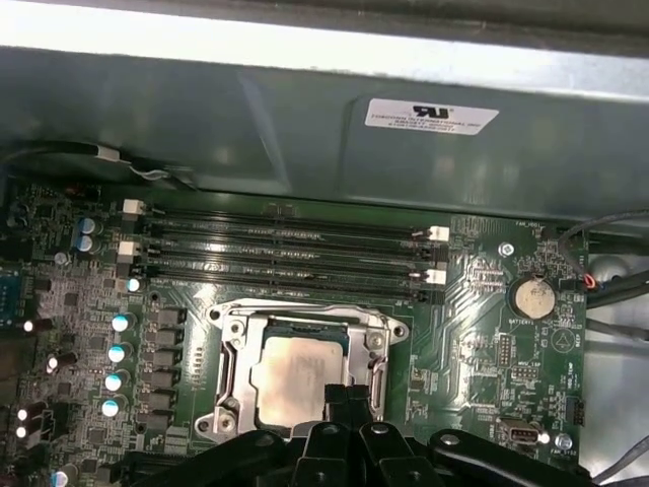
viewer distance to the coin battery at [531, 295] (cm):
20.0
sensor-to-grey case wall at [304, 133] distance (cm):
11.8
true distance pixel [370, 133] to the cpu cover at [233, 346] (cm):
13.3
